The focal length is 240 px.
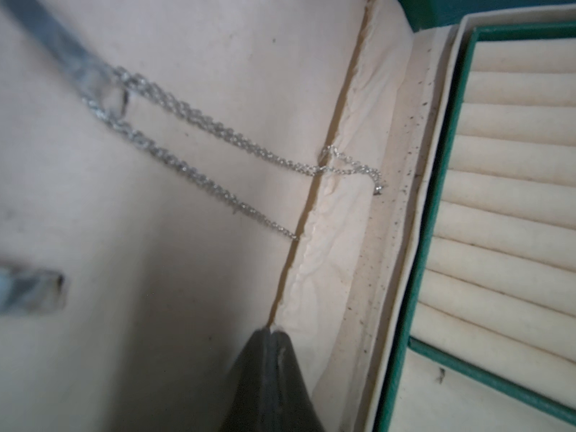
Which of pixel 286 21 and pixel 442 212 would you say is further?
pixel 442 212

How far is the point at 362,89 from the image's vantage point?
112 millimetres

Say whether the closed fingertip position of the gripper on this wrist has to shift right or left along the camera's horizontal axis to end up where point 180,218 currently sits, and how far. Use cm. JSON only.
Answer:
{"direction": "left", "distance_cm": 2.5}

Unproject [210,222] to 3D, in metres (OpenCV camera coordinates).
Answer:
(-0.024, 0.002, 0.073)

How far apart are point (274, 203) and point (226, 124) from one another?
1.23 inches

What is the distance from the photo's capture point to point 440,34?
13.0 centimetres

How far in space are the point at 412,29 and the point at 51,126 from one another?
163mm

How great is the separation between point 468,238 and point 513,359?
45 mm

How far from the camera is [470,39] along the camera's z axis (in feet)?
0.414

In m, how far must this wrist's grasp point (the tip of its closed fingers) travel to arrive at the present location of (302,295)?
0.022

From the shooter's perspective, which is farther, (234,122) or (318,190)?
(318,190)

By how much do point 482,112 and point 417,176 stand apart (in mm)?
41

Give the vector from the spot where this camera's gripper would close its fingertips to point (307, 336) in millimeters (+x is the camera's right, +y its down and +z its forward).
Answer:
(14, 1, 12)

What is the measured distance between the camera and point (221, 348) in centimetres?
8.4

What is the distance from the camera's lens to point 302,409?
6.0cm

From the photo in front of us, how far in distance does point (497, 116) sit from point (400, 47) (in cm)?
5.6

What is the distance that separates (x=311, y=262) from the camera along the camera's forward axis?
10.6 cm

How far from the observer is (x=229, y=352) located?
0.285 feet

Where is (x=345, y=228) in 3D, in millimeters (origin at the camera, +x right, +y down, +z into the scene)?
(27, 5, 115)

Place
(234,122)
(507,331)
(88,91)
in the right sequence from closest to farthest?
(88,91) < (234,122) < (507,331)

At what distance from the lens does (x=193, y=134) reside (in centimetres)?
6.4

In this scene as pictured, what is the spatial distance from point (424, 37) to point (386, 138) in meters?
0.056

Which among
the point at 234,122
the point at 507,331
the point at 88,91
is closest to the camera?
the point at 88,91

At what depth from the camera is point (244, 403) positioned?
0.202ft

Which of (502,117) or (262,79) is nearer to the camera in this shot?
(262,79)

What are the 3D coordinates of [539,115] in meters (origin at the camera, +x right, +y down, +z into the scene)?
(0.110, -0.042, 0.112)

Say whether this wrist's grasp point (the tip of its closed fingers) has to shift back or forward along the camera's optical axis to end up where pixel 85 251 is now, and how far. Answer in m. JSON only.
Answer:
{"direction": "back", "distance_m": 0.045}
